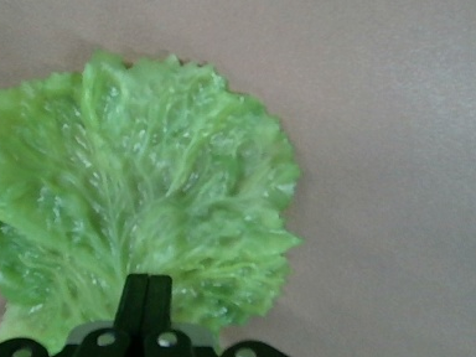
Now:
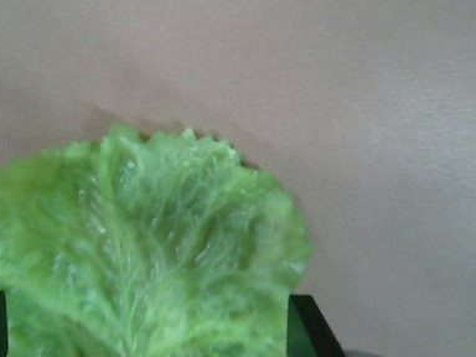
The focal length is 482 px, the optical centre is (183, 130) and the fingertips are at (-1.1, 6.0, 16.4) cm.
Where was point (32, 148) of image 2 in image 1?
[13, 80]
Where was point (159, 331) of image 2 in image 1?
[148, 258]
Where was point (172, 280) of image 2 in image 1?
[160, 208]
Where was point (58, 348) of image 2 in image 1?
[51, 285]
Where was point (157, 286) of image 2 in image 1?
[146, 215]
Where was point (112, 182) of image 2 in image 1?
[95, 111]
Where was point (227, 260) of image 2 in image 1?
[215, 187]
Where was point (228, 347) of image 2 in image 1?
[221, 284]
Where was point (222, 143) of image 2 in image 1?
[206, 68]
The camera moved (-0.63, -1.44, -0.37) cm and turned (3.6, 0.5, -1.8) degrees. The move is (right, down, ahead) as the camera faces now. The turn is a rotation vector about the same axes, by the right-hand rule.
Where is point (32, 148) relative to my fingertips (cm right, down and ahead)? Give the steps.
Match in image 1: (13, 80)
Lens distortion: small
Without the rotation = (13, 80) rotated by (-3.6, -0.5, 1.8) degrees = (10, 105)
Shift in y = 105 − 148 = -43 px
Pixels from centre = 105 − 130 = -25 px
Depth = (focal length × move down − pixels from centre × move ahead) ÷ shift = (482 × (-1.44) − (-25) × (-0.37)) ÷ (-43) = (-694.08 − 9.25) ÷ (-43) = -703.33 ÷ (-43) = 16.4 cm
Right of the camera = (x − centre x) × depth ÷ focal length = (32 − 183) × 16.4 ÷ 482 = -5.1 cm
Down from the camera = (y − centre y) × depth ÷ focal length = (148 − 130) × 16.4 ÷ 482 = 0.6 cm
Offset = (right, down, depth) − fingertips = (-5.1, 0.6, 16.4) − (-1.1, 6.0, 16.4) = (-4.0, -5.4, 0.0) cm
Is that point where the fingertips would close? no
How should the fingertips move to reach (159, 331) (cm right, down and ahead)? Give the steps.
Match in image 1: (148, 258)
Lens distortion: small
Without the rotation = (148, 258) rotated by (-3.6, -0.5, 1.8) degrees = (138, 290)
Shift in y = 290 − 331 = -41 px
Pixels from centre = 290 − 130 = 160 px
Depth = (focal length × move down − pixels from centre × move ahead) ÷ shift = (482 × (-1.44) − 160 × (-0.37)) ÷ (-41) = (-694.08 − (-59.2)) ÷ (-41) = -634.88 ÷ (-41) = 15.5 cm
Right of the camera = (x − centre x) × depth ÷ focal length = (159 − 183) × 15.5 ÷ 482 = -0.8 cm
Down from the camera = (y − centre y) × depth ÷ focal length = (331 − 130) × 15.5 ÷ 482 = 6.5 cm
Offset = (right, down, depth) − fingertips = (-0.8, 6.5, 15.5) − (-1.1, 6.0, 16.4) = (0.3, 0.5, -0.9) cm
Is that point where the fingertips would close? yes
